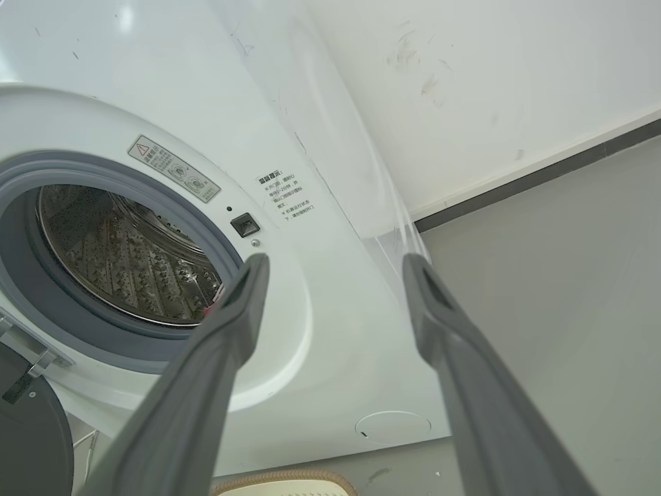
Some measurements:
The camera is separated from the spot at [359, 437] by 21.6 inches.
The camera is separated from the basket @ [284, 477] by 19.1 inches.
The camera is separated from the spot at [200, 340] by 3.1 inches.
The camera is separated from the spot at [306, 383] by 18.2 inches.
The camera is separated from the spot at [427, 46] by 29.0 inches.
